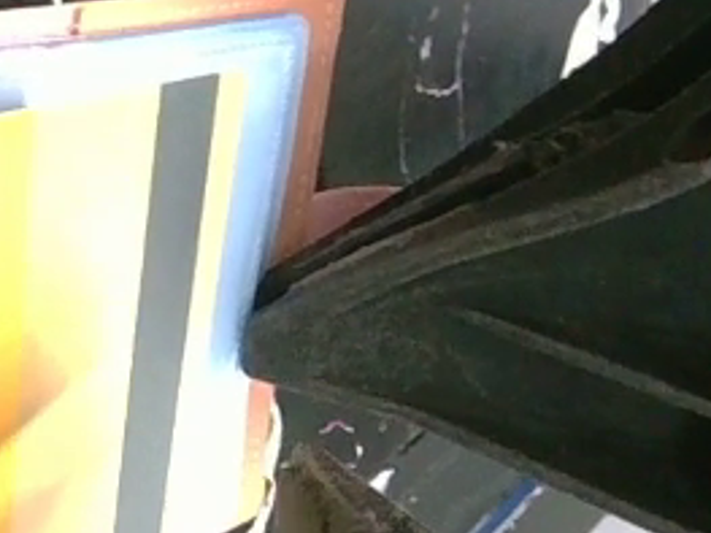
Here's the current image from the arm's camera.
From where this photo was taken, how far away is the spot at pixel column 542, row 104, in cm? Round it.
approx. 19 cm
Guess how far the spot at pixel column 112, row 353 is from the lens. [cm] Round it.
approx. 17 cm
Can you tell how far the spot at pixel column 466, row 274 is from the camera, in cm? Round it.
approx. 18 cm
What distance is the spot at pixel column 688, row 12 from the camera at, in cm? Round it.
approx. 18 cm
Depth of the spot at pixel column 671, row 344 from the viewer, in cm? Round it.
approx. 17 cm
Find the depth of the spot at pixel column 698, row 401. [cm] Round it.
approx. 17 cm
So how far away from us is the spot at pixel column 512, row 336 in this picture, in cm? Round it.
approx. 18 cm
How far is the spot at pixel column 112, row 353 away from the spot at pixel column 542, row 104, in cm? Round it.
approx. 8 cm
